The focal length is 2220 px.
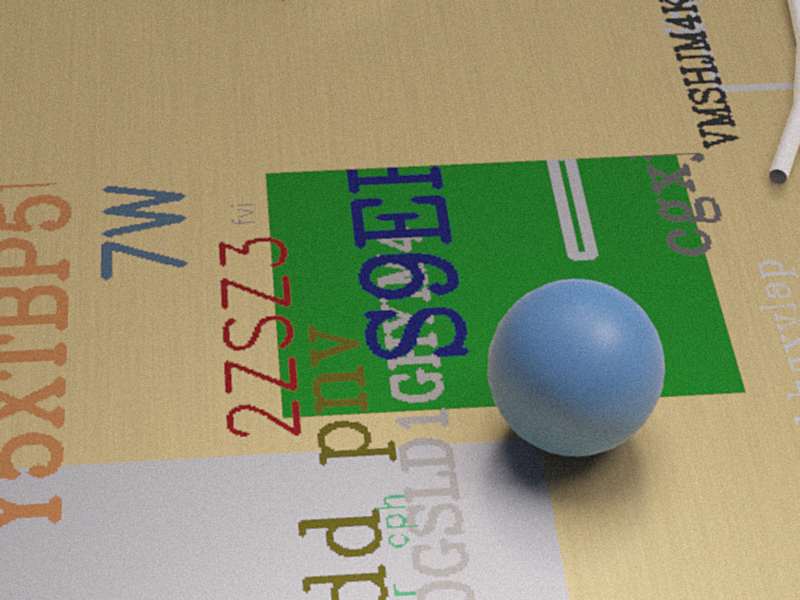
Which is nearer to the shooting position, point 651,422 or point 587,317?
point 587,317

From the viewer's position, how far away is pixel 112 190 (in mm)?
621

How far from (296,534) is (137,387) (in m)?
0.065

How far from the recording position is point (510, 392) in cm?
52.7

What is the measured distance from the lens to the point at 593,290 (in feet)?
1.736

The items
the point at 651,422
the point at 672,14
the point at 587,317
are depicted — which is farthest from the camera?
the point at 672,14

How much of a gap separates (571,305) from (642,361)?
0.070 ft

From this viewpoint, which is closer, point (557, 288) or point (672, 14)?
point (557, 288)

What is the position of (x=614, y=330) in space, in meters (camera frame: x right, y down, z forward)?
(0.050, 0.007, 0.521)

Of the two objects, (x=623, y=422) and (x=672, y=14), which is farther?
(x=672, y=14)

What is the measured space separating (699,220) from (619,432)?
4.21 inches

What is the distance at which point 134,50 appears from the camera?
67.1 centimetres

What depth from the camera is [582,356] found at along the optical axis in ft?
1.699

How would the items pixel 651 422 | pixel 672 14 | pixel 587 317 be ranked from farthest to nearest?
pixel 672 14, pixel 651 422, pixel 587 317

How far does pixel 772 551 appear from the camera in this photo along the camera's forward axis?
1.720 feet

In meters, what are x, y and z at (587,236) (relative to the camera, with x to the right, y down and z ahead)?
(0.051, -0.017, 0.609)

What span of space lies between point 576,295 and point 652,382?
27 millimetres

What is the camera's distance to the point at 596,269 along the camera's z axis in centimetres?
59.9

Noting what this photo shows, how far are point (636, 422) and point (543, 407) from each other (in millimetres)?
24

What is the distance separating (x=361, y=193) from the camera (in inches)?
24.47

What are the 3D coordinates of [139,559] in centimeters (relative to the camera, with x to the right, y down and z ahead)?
(-6.1, 6.1, 52.0)

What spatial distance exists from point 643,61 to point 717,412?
0.490 feet

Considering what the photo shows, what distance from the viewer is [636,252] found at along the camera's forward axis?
0.604 metres
